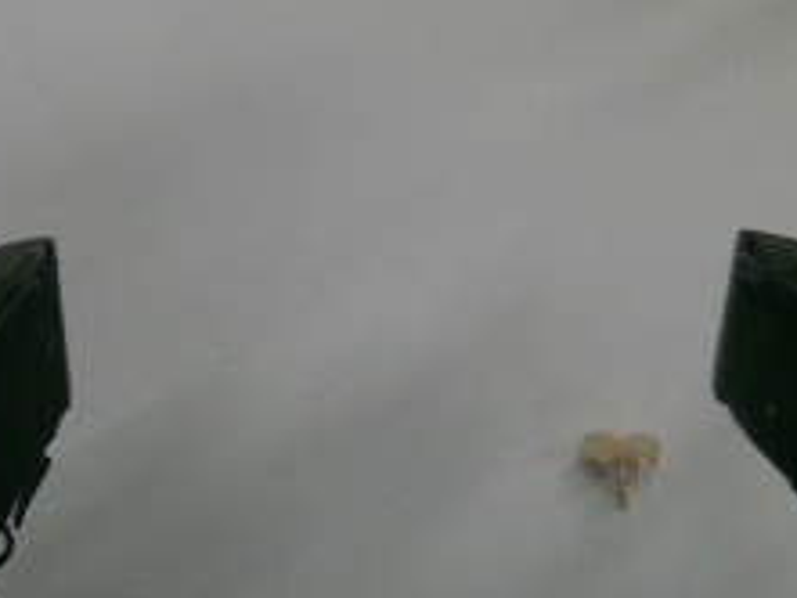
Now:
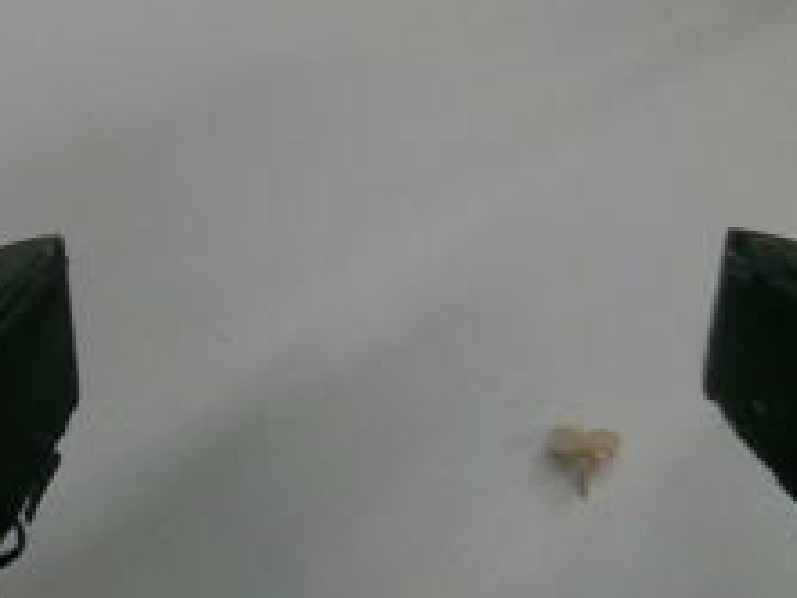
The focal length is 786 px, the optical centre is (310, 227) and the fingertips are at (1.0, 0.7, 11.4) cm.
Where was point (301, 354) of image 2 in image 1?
[307, 360]
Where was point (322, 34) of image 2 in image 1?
[323, 27]
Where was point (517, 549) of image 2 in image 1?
[550, 564]
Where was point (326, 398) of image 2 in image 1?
[336, 406]
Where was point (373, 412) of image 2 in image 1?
[388, 421]
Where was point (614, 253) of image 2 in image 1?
[638, 252]
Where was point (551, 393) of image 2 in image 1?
[582, 399]
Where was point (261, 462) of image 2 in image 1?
[266, 477]
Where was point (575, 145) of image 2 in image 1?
[590, 141]
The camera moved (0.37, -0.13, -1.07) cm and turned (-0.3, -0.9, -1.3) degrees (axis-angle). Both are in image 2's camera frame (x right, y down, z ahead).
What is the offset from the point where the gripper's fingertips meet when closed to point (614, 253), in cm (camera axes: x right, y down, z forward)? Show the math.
Same point in image 1: (638, 252)
Lens distortion: small
Corrected for the turn = (638, 252) rotated by (0.3, 0.9, 1.3) degrees = (652, 256)
Shift in x = 652 − 614 = 38 px
Pixels from centre = 652 − 310 = 342 px
Depth = (focal length × move right − pixels from centre × move ahead) ÷ shift = (786 × 0.37 − 342 × (-1.07)) ÷ 38 = (290.82 − (-365.94)) ÷ 38 = 656.76 ÷ 38 = 17.3 cm
Right of the camera = (x − centre x) × depth ÷ focal length = (614 − 310) × 17.3 ÷ 786 = 6.7 cm
Down from the camera = (y − centre y) × depth ÷ focal length = (253 − 227) × 17.3 ÷ 786 = 0.6 cm
Offset = (right, down, depth) − fingertips = (6.7, 0.6, 17.3) − (1.0, 0.7, 11.4) = (5.7, -0.1, 5.9) cm
Between the fingers? no
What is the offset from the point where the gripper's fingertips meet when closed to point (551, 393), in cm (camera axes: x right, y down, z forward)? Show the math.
Same point in image 1: (582, 399)
Lens distortion: small
Corrected for the turn = (582, 399) rotated by (0.3, 0.9, 1.3) degrees = (592, 402)
Shift in x = 592 − 551 = 41 px
Pixels from centre = 592 − 310 = 282 px
Depth = (focal length × move right − pixels from centre × move ahead) ÷ shift = (786 × 0.37 − 282 × (-1.07)) ÷ 41 = (290.82 − (-301.74)) ÷ 41 = 592.56 ÷ 41 = 14.5 cm
Right of the camera = (x − centre x) × depth ÷ focal length = (551 − 310) × 14.5 ÷ 786 = 4.4 cm
Down from the camera = (y − centre y) × depth ÷ focal length = (393 − 227) × 14.5 ÷ 786 = 3.1 cm
Offset = (right, down, depth) − fingertips = (4.4, 3.1, 14.5) − (1.0, 0.7, 11.4) = (3.4, 2.4, 3.1) cm
Between the fingers? no
